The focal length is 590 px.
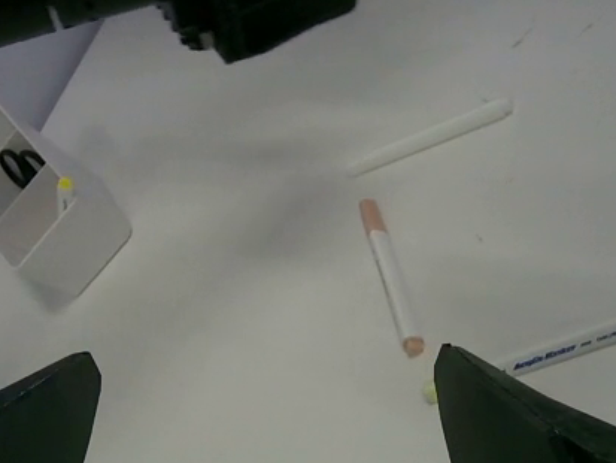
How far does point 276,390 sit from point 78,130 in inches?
20.03

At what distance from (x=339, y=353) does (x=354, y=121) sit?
193 mm

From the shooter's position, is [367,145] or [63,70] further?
[63,70]

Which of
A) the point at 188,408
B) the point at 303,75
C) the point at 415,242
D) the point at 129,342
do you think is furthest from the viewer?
the point at 303,75

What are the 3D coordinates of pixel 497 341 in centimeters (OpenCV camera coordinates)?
(10.5, 6.1, 32.6)

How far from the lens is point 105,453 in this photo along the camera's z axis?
44.7 centimetres

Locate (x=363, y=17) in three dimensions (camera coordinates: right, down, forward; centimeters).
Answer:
(4.8, -18.7, 53.8)

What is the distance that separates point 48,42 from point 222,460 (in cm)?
67.6

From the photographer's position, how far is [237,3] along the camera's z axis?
29.4cm

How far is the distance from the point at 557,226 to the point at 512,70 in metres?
0.129

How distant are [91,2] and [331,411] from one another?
0.853 feet

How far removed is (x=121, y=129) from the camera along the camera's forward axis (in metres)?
0.689

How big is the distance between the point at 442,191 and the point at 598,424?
0.314 metres

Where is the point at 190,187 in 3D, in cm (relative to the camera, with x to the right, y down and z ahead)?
(-11.1, -4.1, 55.7)

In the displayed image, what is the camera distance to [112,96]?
2.435 feet

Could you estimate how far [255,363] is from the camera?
0.410 metres

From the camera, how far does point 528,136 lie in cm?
38.3

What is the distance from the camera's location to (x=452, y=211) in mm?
385

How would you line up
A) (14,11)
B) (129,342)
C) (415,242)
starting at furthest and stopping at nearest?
(129,342)
(415,242)
(14,11)

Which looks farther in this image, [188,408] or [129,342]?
[129,342]

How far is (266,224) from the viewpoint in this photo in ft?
1.555

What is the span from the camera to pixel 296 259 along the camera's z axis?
0.438 m

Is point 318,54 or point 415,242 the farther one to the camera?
point 318,54
